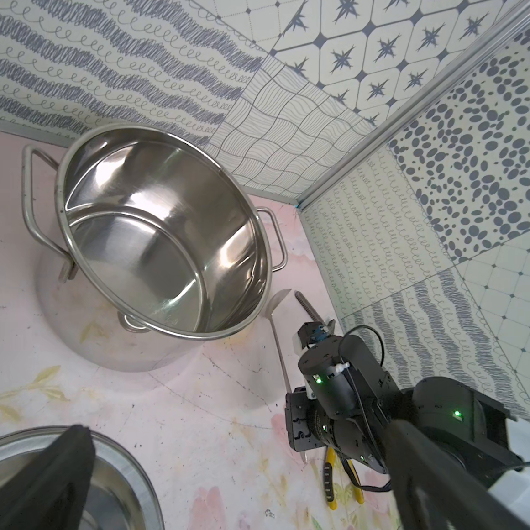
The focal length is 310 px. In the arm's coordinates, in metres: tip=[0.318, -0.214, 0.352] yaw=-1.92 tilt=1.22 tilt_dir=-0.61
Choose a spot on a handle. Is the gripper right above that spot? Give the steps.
Handle: pixel (282, 265)
Where the gripper would land: (52, 499)
Gap right in the image ≈ 0.187 m
Gap up in the image ≈ 0.254 m
Image right, in the arm's axes = (cos(yaw), sin(yaw)) = (cos(-1.92), sin(-1.92)) = (-0.342, -0.940)
Image up, in the arm's axes = (-sin(yaw), cos(yaw)) = (0.940, -0.342)
Move = gap right × image right + gap up × image up = 0.187 × (-0.342, -0.940) + 0.254 × (0.940, -0.342) = (0.175, -0.263) m
New position = tip + move = (0.318, -0.214) + (0.175, -0.263) = (0.493, -0.477) m
Length of the move = √(0.175² + (-0.263)²) = 0.316 m
Lined up (within 0.02 m)? 0.316 ≥ 0.02, so no
